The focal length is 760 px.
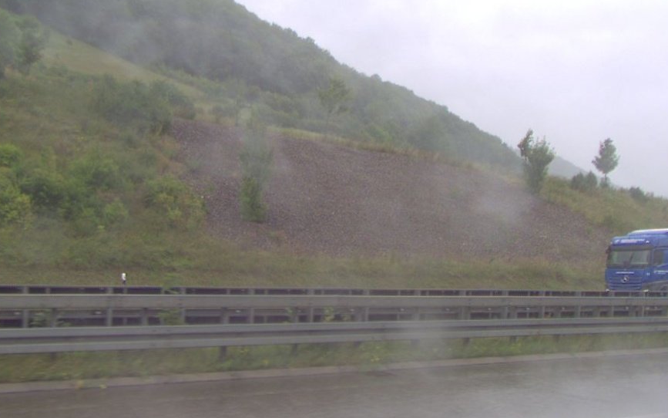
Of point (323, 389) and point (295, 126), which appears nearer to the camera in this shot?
point (323, 389)

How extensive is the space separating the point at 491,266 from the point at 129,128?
25106 millimetres

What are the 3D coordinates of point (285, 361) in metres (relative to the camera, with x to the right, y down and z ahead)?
(-0.76, 2.28, 11.65)

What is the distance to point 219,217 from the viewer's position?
141 ft

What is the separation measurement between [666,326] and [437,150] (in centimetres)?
7167

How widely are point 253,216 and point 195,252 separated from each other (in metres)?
8.40

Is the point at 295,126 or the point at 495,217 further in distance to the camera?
the point at 295,126

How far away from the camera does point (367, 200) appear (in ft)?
182

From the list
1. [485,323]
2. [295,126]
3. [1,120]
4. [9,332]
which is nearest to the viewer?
[9,332]

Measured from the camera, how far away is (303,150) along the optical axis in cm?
6189

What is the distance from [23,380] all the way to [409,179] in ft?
187

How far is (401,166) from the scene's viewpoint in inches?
2678

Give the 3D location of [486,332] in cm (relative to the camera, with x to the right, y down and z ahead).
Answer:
(298, 237, 1539)

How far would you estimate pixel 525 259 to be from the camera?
53.1 metres

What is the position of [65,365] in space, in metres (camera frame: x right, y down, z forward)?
(-3.56, 1.98, 9.61)

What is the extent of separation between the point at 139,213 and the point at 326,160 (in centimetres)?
2621

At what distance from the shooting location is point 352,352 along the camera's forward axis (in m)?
12.6

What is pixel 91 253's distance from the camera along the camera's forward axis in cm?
3327

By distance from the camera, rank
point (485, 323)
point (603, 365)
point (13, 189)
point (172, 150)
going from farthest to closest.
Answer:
point (172, 150), point (13, 189), point (485, 323), point (603, 365)

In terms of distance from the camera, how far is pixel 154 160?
46.6 metres

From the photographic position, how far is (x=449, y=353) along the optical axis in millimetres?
13833

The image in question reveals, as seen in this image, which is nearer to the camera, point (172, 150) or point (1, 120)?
point (1, 120)

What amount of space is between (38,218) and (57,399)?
88.3 feet
